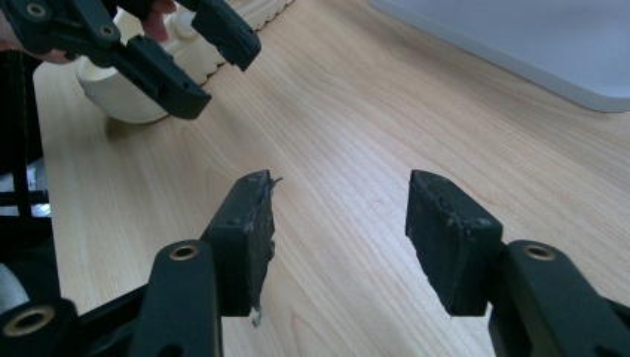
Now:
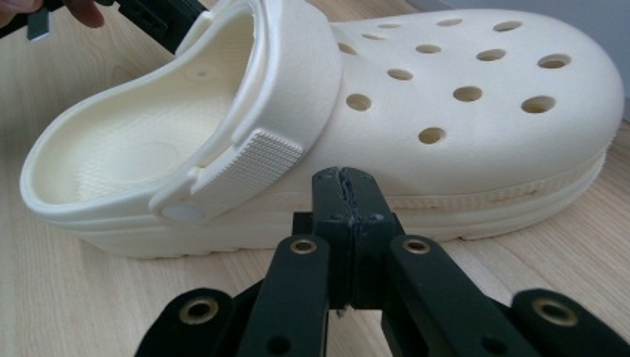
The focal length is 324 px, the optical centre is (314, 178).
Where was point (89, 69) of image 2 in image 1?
hidden
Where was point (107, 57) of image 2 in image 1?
hidden
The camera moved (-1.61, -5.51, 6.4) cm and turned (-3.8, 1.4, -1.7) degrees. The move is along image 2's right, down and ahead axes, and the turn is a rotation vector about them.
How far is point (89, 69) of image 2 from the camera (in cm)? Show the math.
In image 1: hidden, so can't triangulate
Depth ~ 27.2 cm
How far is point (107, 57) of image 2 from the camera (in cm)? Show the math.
In image 1: hidden, so can't triangulate
Depth ~ 27.4 cm
